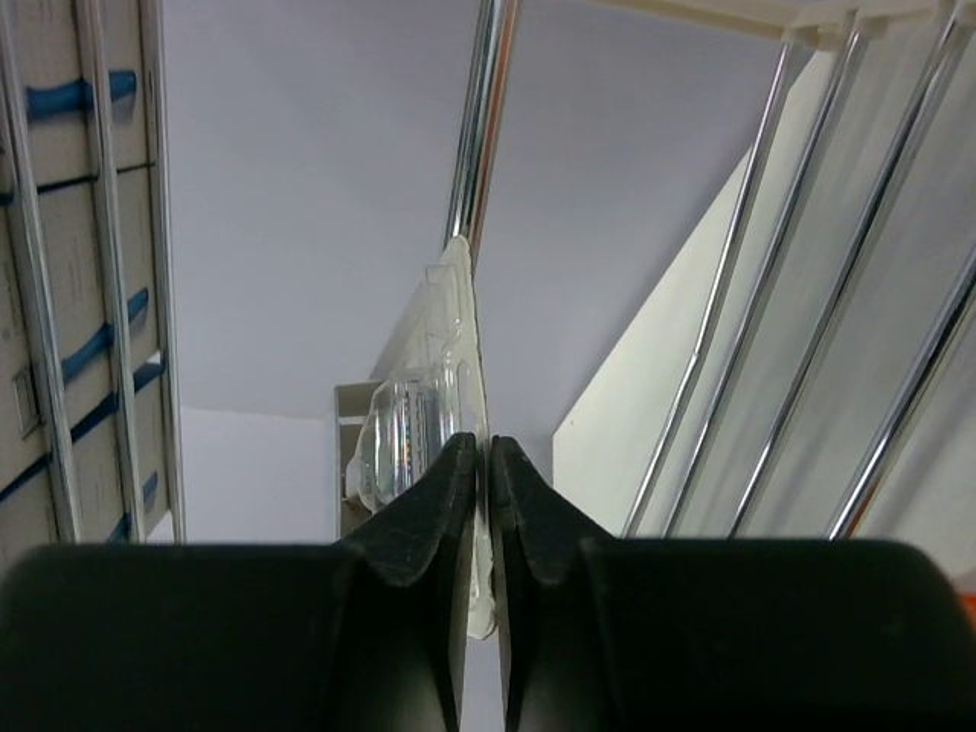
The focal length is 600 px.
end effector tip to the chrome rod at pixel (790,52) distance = 0.307 metres
